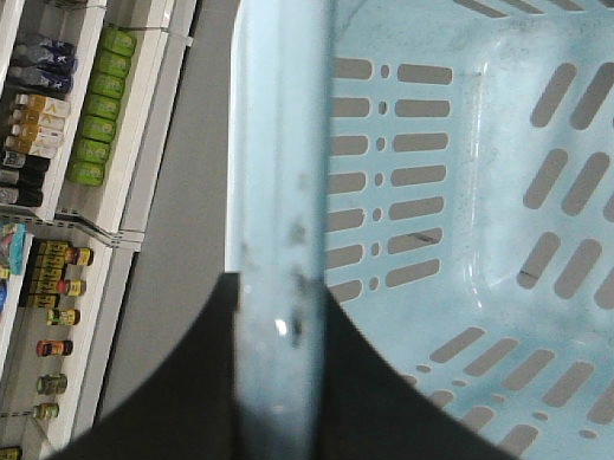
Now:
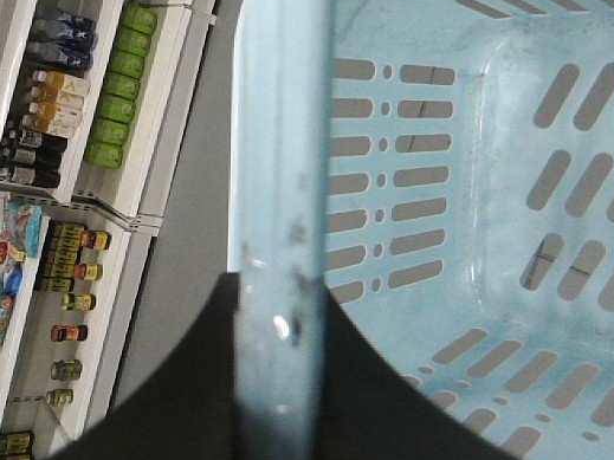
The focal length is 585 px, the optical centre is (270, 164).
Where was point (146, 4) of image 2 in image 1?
[125, 27]
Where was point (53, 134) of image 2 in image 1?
[36, 154]
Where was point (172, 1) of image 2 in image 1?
[149, 25]
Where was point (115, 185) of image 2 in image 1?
[97, 202]
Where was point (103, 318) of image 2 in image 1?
[87, 333]
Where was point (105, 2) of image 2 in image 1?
[85, 27]
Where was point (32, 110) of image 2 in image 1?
[15, 132]
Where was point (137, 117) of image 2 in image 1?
[118, 136]
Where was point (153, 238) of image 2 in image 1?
[135, 253]
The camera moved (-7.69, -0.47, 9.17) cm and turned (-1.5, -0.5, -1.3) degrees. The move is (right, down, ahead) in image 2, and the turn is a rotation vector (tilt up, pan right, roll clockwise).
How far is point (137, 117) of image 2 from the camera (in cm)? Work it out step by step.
Same point in image 1: (118, 136)
Lens distortion: small
With the camera's turn undone = (118, 136) rotated by (1.5, 0.5, 1.3) degrees = (124, 117)
Shift in x = 124 − 137 = -13 px
Pixels from centre = 124 − 270 = -146 px
Depth = (focal length × move right − pixels from centre × move ahead) ÷ shift = (585 × (-7.69) − (-146) × 9.17) ÷ (-13) = (-4498.65 − (-1338.82)) ÷ (-13) = -3159.83 ÷ (-13) = 243.1 cm
